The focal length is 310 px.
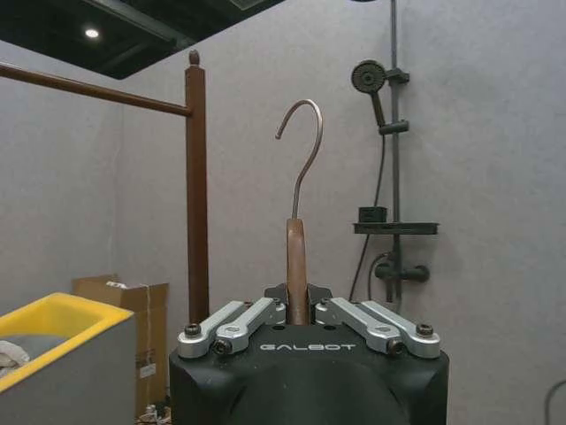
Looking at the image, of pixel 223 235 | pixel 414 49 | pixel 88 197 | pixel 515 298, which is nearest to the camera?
pixel 515 298

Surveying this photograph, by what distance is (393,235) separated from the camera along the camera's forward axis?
114.9 cm

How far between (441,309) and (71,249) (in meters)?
2.101

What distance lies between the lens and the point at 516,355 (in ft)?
3.070

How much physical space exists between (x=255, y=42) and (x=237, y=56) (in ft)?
0.429

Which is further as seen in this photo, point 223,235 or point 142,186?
point 142,186

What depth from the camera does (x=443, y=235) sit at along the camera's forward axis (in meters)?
1.063

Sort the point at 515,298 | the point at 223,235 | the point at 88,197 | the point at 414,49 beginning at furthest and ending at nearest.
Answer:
the point at 88,197 → the point at 223,235 → the point at 414,49 → the point at 515,298

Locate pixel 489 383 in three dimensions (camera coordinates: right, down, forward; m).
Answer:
(0.657, 0.584, 0.972)

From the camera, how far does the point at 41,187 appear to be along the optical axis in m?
1.809

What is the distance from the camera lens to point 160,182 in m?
2.043

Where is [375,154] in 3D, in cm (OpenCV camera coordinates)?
(36.5, -18.2, 121.2)

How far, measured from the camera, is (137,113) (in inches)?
86.97

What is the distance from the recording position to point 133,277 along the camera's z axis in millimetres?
2216

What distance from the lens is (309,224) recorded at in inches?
54.11

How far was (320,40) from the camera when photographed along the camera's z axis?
4.490 feet

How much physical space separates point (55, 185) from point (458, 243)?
217.7 centimetres

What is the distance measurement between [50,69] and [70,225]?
94.7 cm

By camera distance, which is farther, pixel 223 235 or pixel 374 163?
pixel 223 235

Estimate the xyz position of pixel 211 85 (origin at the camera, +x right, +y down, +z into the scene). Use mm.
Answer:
(-402, -653, 1737)

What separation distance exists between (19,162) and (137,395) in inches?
58.93

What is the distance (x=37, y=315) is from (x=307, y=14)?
6.637 ft
